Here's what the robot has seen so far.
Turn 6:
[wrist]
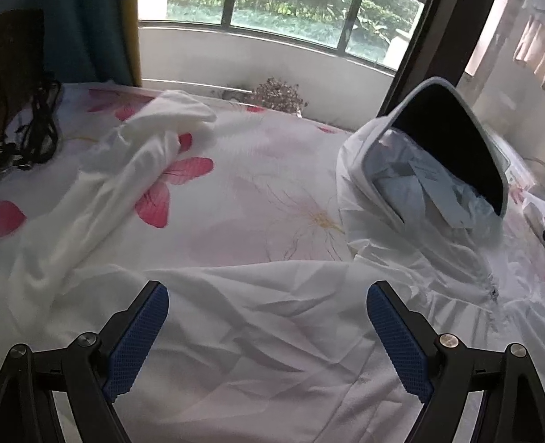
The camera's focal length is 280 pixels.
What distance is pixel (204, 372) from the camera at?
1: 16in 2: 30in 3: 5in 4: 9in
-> 3
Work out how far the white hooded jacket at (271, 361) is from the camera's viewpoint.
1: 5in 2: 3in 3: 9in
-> 1
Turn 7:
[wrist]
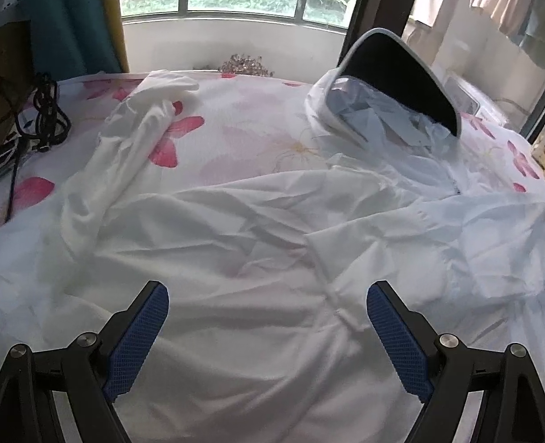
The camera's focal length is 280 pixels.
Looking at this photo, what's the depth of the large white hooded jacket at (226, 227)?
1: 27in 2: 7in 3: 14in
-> 2
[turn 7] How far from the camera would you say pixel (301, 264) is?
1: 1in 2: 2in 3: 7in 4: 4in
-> 3
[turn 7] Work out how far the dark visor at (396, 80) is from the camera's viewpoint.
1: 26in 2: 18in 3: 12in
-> 3
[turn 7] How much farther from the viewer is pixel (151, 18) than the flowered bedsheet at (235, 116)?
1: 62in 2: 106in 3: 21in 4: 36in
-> 4
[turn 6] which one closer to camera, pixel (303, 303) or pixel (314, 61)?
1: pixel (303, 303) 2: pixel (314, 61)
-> 1
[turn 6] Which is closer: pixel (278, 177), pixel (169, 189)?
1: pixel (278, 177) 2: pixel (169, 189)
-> 2
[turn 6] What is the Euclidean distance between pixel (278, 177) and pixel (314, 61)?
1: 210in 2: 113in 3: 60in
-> 3
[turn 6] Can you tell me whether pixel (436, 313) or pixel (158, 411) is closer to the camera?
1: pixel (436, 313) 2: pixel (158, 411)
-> 2
